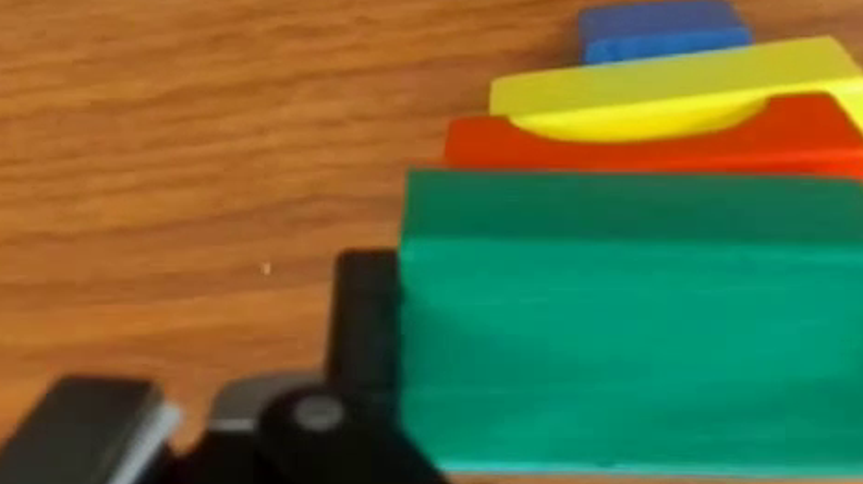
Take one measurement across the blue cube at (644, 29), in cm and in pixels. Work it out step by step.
Actual span ≈ 3.0 cm
Edges: (581, 37), (739, 19)
Apparent span = √((739 − 581)² + (37 − 19)²) = 159 px
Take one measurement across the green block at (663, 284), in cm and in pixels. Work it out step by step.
Actual span ≈ 3.6 cm
Edges: (660, 472), (666, 176)
Apparent span = √((666 − 660)² + (472 − 176)²) = 296 px
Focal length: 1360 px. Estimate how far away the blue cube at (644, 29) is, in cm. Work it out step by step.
Depth = focal length × actual span ÷ apparent span = 1360 × 3.0 ÷ 159 = 25.7 cm
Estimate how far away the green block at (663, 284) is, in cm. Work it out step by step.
Depth = focal length × actual span ÷ apparent span = 1360 × 3.6 ÷ 296 = 16.5 cm
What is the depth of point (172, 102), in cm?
28.7
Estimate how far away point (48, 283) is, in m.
0.301
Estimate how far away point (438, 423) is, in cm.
15.4
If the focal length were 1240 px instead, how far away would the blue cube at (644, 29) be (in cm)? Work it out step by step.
Depth = focal length × actual span ÷ apparent span = 1240 × 3.0 ÷ 159 = 23.4 cm
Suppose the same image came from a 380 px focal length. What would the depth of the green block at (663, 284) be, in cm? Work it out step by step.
Depth = focal length × actual span ÷ apparent span = 380 × 3.6 ÷ 296 = 4.6 cm
